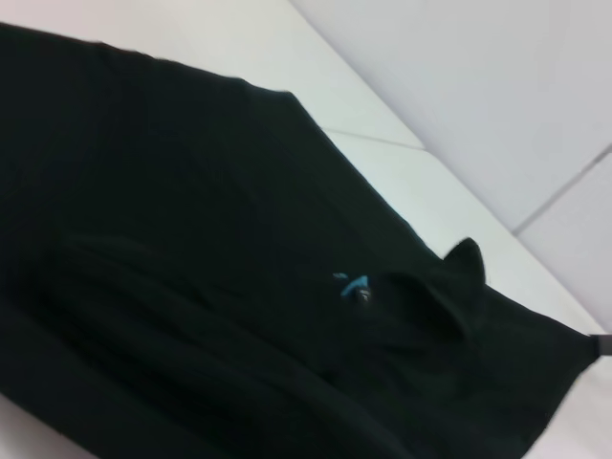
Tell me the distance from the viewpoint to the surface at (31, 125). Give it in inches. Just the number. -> 13.6
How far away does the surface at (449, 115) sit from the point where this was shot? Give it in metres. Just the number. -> 0.959
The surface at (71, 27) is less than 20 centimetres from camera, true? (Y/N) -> N
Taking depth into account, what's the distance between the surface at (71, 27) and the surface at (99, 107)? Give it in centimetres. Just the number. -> 11.5
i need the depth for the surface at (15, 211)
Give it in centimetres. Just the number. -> 29.1
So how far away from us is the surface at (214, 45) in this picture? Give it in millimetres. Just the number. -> 667
